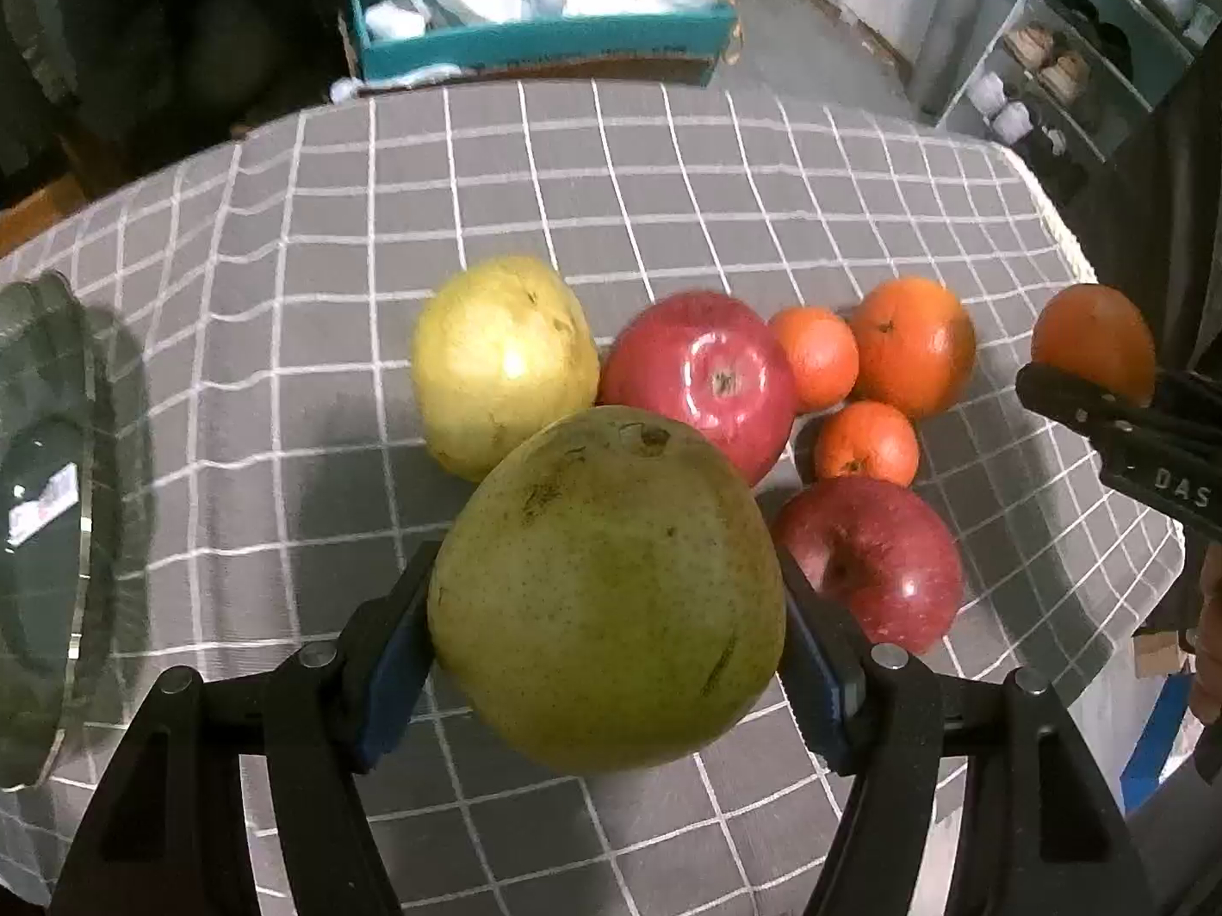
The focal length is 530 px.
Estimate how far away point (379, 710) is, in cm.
6.6
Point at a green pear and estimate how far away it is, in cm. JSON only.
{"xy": [604, 588], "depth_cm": 6.8}
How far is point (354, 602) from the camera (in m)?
0.154
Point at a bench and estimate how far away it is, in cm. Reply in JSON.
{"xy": [689, 175], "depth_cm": 26.6}
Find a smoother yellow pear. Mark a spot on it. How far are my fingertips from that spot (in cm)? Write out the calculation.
Where the fingertips would meet: pixel (599, 547), depth ≈ 13.1 cm
Smoother yellow pear: pixel (497, 364), depth ≈ 14.4 cm
Ahead = object depth - fingertip depth = 14.4 - 13.1 = 1.3 cm
Right of the fingertips ≈ -2.8 cm
Down from the fingertips ≈ -4.7 cm
Distance = √(ahead² + right² + down²) = √(1.3² + (-2.8)² + (-4.7)²) = 5.6 cm
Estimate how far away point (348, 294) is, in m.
0.198
